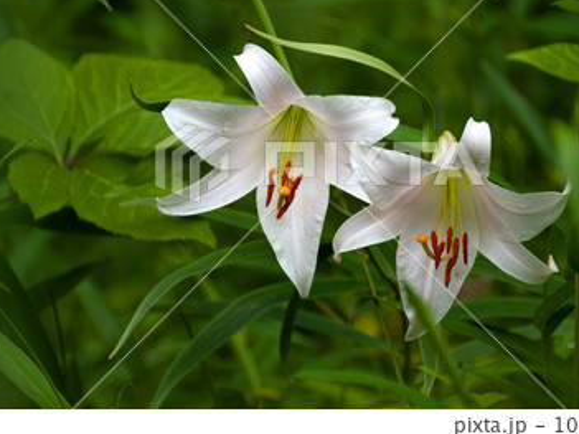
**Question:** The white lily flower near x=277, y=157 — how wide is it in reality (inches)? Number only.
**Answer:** 4.7

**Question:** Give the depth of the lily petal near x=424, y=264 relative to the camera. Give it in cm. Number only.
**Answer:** 65.8

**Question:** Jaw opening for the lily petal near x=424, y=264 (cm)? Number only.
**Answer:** 4.0

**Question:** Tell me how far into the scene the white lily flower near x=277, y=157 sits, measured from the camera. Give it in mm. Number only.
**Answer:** 692

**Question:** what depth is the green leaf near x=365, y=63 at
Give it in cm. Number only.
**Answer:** 61.3

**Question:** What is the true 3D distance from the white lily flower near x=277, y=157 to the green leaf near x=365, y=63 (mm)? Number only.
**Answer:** 102

